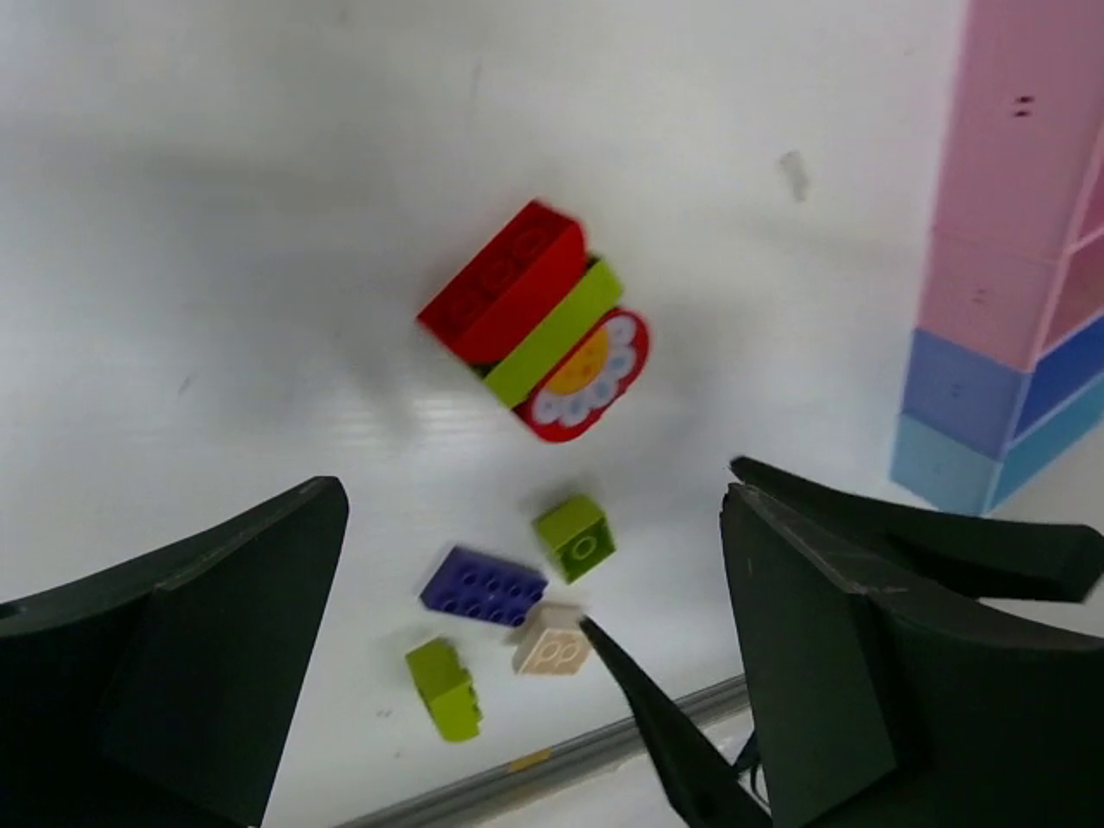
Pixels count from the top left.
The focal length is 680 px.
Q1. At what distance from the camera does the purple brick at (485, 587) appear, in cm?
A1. Somewhere near 32.3 cm.

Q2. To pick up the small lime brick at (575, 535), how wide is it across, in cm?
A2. I'd estimate 3.5 cm.

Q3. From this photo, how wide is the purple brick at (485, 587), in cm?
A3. I'd say 3.3 cm.

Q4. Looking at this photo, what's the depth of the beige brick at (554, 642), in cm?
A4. Roughly 36.3 cm from the viewpoint.

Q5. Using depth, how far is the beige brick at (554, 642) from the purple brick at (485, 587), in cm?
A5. Best guess: 6.5 cm.

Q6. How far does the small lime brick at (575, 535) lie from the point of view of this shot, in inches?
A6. It's about 12.8 in away.

